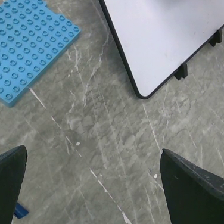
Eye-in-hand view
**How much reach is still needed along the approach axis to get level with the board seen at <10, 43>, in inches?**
10.0

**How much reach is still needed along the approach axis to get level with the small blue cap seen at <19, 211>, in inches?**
1.0

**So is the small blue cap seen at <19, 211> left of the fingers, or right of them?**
left

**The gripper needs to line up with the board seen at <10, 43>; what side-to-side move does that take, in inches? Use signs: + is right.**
-5.6

